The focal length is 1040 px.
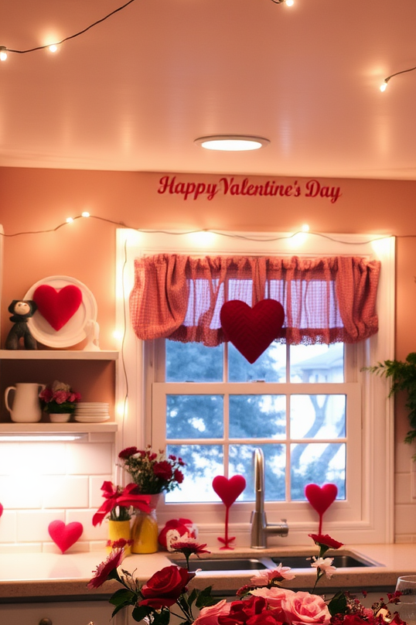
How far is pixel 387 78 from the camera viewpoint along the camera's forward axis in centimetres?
295

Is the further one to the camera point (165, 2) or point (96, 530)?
point (96, 530)

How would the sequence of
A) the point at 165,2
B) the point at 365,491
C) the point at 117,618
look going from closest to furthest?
the point at 165,2
the point at 117,618
the point at 365,491

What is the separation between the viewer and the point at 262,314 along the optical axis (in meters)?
4.42

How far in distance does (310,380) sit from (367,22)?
7.68 feet

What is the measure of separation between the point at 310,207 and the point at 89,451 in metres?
1.41

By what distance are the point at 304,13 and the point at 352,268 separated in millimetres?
2196

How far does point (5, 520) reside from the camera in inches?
168

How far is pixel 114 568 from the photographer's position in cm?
177

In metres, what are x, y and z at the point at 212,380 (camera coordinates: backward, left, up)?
(-4.52, -0.02, -0.29)

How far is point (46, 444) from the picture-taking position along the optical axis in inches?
170

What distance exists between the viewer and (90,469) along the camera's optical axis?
4.33m

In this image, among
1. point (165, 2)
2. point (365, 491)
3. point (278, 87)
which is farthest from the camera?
point (365, 491)

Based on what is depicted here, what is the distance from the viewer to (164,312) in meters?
4.38

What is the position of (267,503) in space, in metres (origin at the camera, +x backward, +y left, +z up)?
(-4.46, -0.26, -0.82)

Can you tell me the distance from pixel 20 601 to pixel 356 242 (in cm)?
205

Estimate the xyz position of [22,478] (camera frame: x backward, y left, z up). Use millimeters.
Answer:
(-4288, 755, -678)

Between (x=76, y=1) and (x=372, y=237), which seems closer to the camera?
(x=76, y=1)

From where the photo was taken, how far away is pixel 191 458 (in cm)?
446

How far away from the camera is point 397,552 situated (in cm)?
423

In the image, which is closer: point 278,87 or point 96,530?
point 278,87

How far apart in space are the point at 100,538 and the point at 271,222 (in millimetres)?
1523

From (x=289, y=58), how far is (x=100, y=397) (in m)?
2.01
